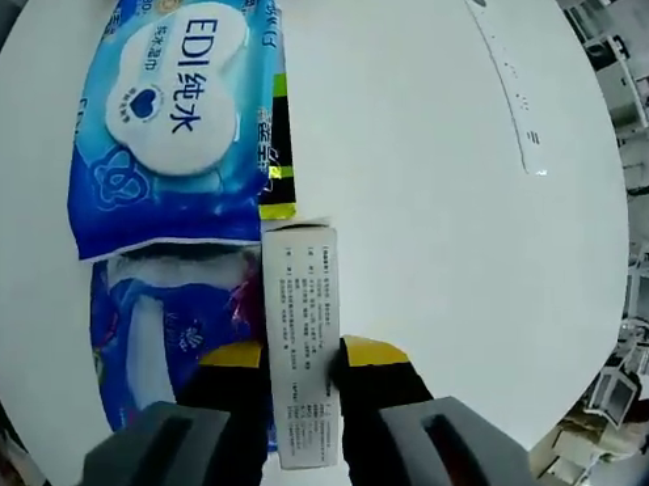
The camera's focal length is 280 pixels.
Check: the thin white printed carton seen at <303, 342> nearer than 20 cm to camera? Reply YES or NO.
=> YES
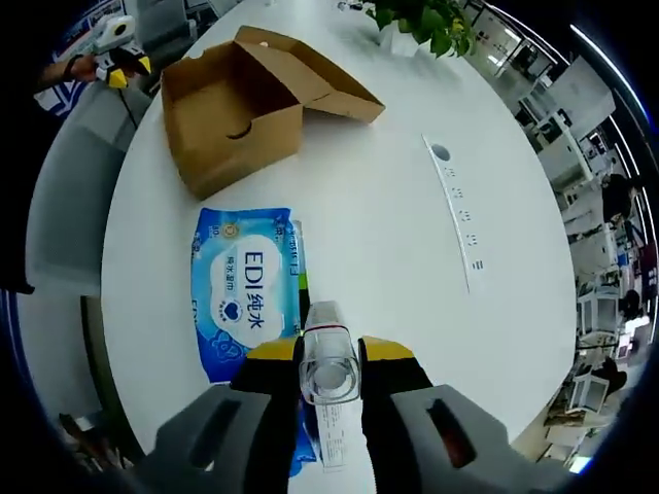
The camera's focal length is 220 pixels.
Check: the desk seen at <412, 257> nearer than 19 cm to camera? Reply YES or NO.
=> NO
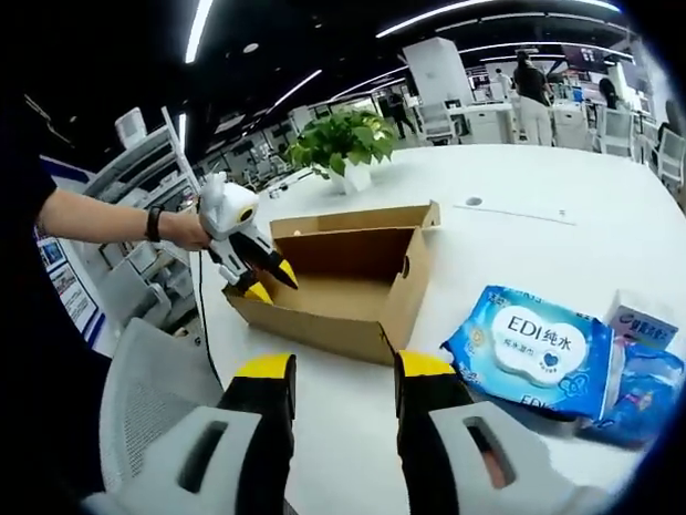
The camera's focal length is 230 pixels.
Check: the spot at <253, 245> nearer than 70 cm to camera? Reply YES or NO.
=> YES
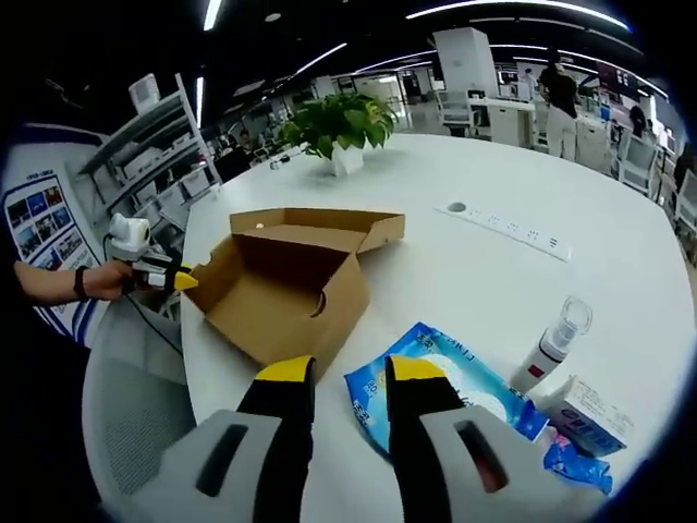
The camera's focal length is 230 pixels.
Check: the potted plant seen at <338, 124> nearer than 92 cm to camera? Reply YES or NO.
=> YES
